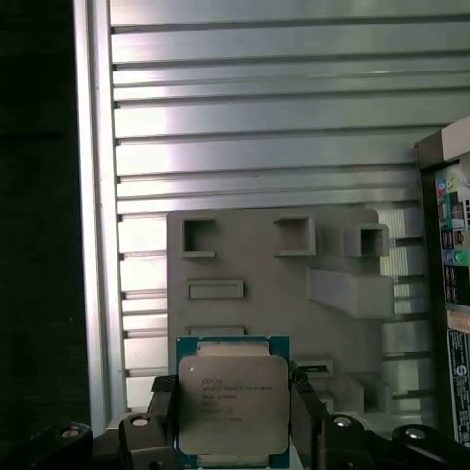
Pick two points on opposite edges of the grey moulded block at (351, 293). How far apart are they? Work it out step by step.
Real span ≈ 2.8 cm
Opposite edges: (349, 314), (353, 275)
Apparent span = √((353 - 349)² + (314 - 275)²) = 39 px
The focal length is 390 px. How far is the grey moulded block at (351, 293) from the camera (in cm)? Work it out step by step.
Distance from the camera = focal length · real span / apparent span = 390 · 2.8 / 39 = 28.0 cm
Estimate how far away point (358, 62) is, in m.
0.41
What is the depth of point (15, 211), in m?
1.23
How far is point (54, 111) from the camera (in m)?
1.24
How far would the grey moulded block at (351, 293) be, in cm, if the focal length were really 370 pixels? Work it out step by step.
Distance from the camera = focal length · real span / apparent span = 370 · 2.8 / 39 = 26.6 cm
